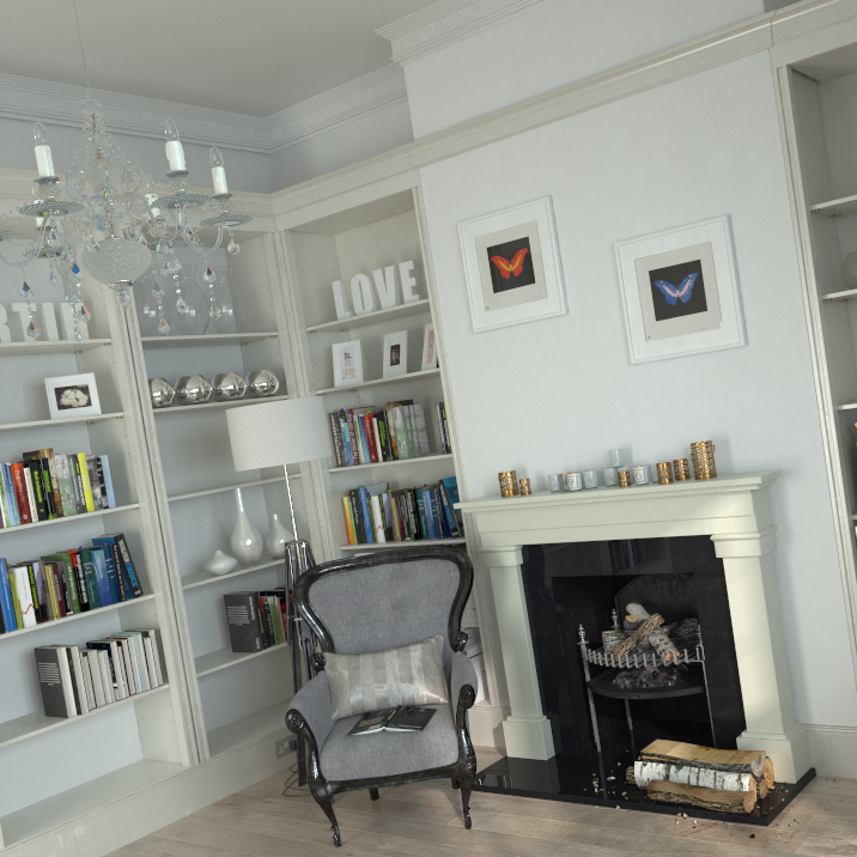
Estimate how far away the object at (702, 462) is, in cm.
408.1
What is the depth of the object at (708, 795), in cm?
385.2
